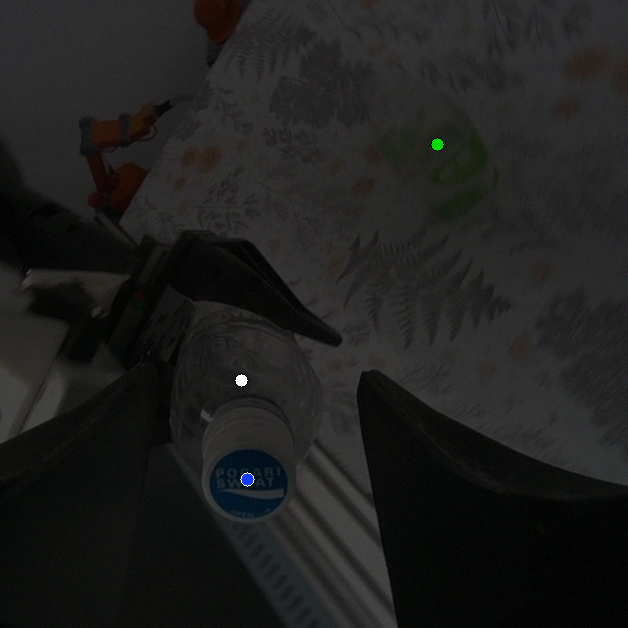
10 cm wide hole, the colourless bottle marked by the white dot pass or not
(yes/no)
Yes.
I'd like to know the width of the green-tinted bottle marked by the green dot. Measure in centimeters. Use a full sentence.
A grasp on the green-tinted bottle marked by the green dot requires a jaw opening of about 5.6 cm.
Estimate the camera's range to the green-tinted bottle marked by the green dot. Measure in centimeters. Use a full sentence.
The depth of the green-tinted bottle marked by the green dot is 33.6 cm.
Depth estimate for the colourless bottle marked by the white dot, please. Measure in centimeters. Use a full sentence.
The range from the camera to the colourless bottle marked by the white dot is 19.2 cm.
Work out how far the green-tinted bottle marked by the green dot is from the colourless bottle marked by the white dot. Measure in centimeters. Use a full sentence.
As the crow flies, the green-tinted bottle marked by the green dot to the colourless bottle marked by the white dot is 23.3 cm.
